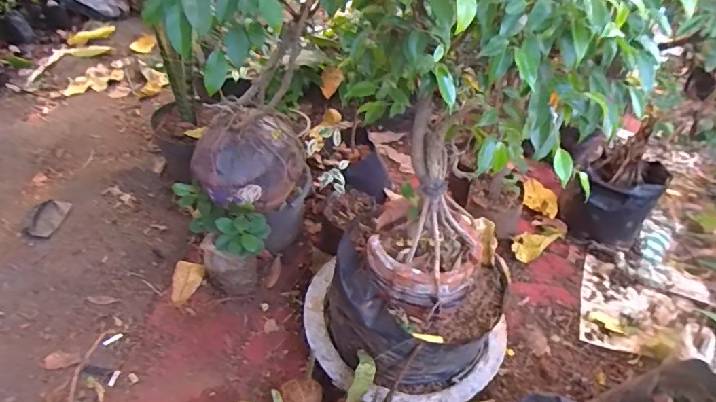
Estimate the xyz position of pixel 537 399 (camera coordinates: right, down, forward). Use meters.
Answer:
(0.272, 0.301, 0.720)

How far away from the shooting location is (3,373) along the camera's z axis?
90.2 centimetres

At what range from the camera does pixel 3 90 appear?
1485mm

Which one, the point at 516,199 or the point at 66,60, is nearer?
the point at 516,199

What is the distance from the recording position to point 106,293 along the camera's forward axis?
101.8 cm

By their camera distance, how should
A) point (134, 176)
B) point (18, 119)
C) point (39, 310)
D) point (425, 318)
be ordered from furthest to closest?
point (18, 119), point (134, 176), point (39, 310), point (425, 318)

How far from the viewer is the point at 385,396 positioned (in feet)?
2.47

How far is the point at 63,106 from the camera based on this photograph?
1.47 metres

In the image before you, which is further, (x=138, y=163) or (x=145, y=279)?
(x=138, y=163)

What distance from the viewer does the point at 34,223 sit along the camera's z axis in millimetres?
1150

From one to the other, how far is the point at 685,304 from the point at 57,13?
7.149ft

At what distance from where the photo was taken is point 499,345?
843 mm

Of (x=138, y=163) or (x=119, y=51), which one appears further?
(x=119, y=51)

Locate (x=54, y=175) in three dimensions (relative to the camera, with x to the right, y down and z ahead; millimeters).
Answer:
(-797, -67, 1245)

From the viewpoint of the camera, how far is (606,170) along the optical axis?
1087mm

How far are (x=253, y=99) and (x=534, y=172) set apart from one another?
777 mm

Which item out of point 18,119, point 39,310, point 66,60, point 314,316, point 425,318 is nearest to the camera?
point 425,318

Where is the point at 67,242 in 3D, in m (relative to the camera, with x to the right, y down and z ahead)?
(-0.665, 0.096, 1.087)

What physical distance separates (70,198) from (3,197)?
143 mm

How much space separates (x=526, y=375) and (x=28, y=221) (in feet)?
3.89

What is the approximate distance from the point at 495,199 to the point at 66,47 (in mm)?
1568

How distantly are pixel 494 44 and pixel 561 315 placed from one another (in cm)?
74.9

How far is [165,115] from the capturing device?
119.0 centimetres
